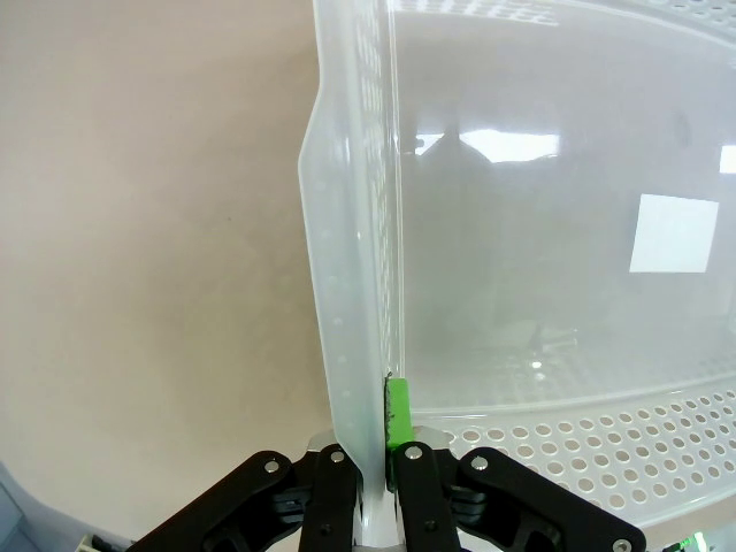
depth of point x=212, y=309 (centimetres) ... 19.2
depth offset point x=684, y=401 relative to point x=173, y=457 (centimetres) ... -7.0
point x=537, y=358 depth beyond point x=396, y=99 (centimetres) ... 3.8
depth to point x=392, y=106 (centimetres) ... 14.3
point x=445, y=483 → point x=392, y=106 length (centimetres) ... 12.4
